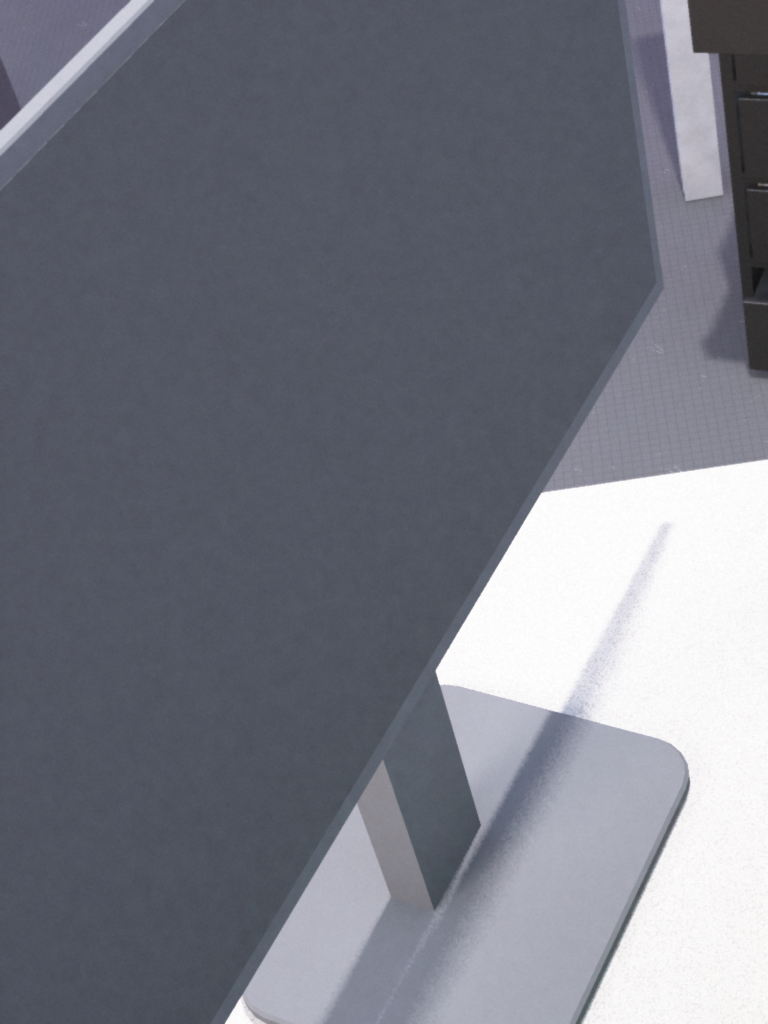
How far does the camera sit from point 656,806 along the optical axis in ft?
3.13

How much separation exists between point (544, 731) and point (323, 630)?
277mm

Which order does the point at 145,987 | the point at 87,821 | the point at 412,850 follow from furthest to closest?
the point at 412,850 > the point at 145,987 > the point at 87,821

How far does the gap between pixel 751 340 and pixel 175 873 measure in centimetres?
193.6

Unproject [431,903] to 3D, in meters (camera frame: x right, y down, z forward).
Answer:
(0.024, 0.195, 0.932)

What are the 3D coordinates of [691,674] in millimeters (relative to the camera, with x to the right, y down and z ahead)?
(168, 89, 1023)

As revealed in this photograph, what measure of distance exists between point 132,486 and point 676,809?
1.420 ft

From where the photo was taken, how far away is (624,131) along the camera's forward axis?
0.93 m

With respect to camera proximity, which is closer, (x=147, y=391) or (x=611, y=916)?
(x=147, y=391)

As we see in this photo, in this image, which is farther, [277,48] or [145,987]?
[145,987]

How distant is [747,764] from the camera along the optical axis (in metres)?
0.97

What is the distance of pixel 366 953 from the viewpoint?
92.8cm

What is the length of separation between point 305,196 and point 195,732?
20.0cm

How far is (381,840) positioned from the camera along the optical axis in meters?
0.91

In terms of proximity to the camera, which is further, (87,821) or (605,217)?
(605,217)

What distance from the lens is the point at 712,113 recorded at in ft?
9.06

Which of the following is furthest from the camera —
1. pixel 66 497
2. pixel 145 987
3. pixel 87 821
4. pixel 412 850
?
pixel 412 850

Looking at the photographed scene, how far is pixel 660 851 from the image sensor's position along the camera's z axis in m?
0.94

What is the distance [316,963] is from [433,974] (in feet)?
0.20

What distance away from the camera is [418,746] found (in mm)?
883

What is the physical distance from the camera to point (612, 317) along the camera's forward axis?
966 mm

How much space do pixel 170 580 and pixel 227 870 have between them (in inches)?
5.41

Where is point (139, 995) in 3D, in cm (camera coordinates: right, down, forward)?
(-9.0, 17.8, 69.0)
